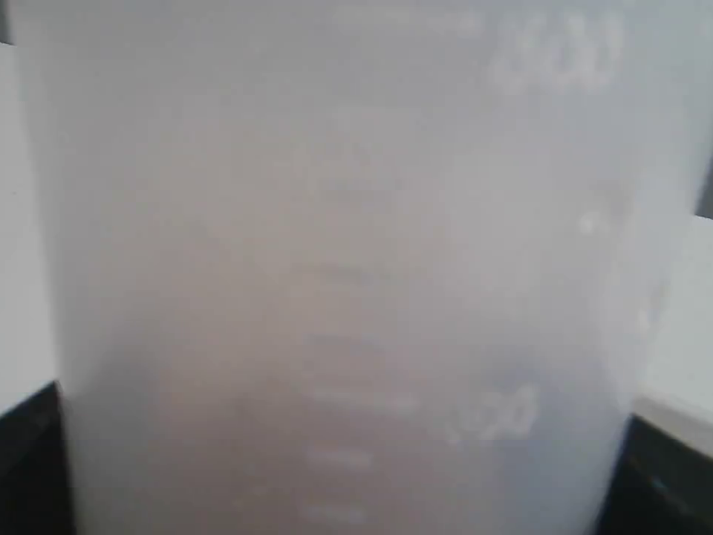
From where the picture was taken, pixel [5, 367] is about 22.9 centimeters away.
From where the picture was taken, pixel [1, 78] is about 48.8 centimeters away.
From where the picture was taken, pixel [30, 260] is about 28.5 centimeters away.
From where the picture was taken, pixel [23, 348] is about 23.7 centimeters away.
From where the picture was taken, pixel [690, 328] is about 28.2 centimeters away.
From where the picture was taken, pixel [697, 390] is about 24.9 centimeters away.
